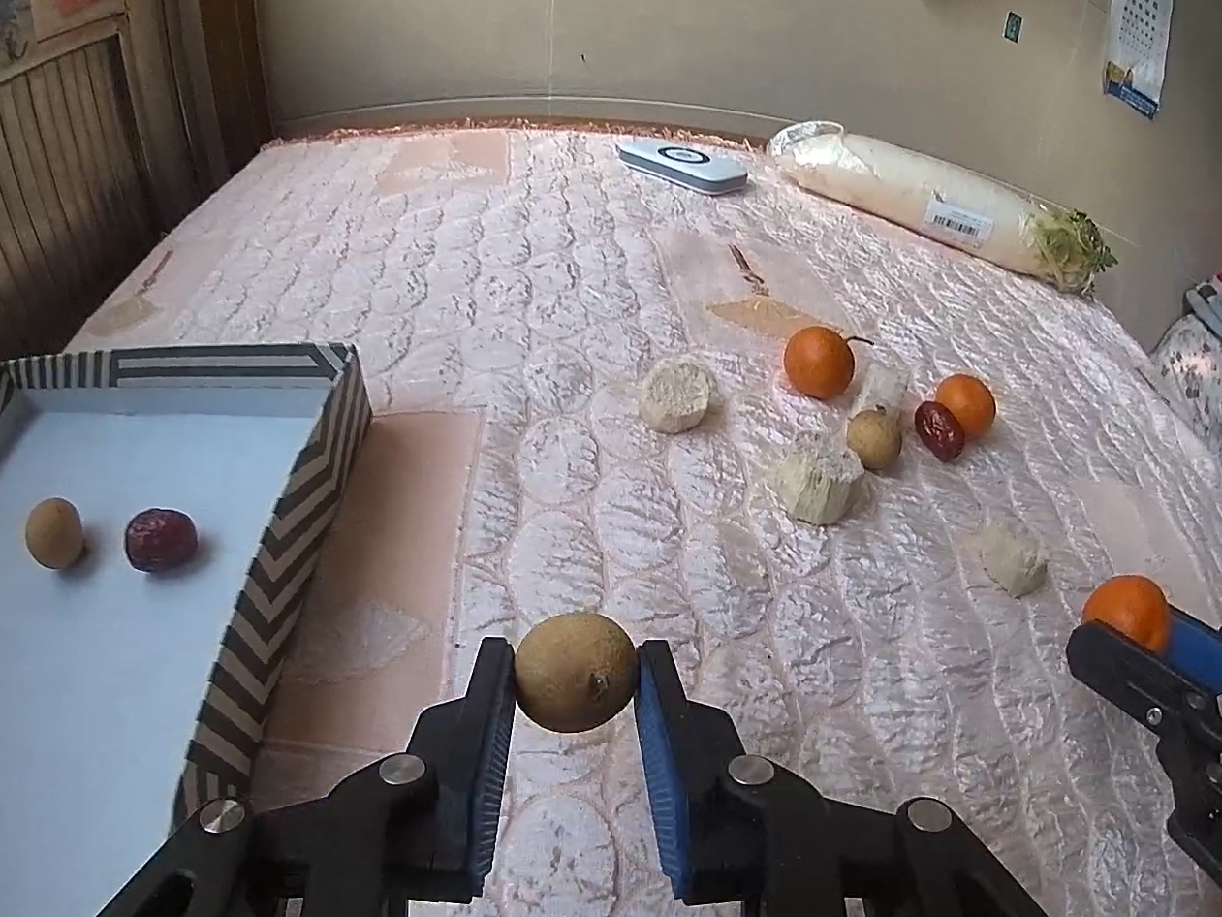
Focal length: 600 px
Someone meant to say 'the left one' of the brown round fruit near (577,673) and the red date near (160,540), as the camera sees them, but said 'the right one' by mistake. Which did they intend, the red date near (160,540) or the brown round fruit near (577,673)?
The red date.
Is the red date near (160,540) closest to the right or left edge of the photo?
Left.
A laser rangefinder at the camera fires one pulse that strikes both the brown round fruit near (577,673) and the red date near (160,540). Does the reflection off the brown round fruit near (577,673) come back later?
No.
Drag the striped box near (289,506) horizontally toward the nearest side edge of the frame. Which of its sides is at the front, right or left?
Left.
